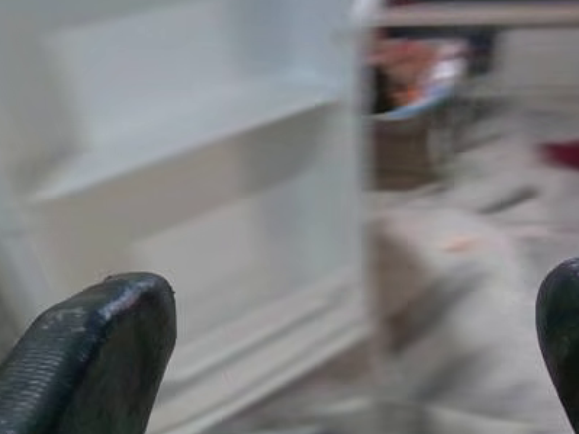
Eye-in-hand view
distance from camera to the spot at (566, 394) (m): 0.09
distance from camera to the spot at (348, 68) (m): 0.61
distance from camera to the spot at (144, 302) (m): 0.09
distance from camera to the spot at (121, 160) (m): 0.55
distance from camera to the spot at (353, 39) (m): 0.59
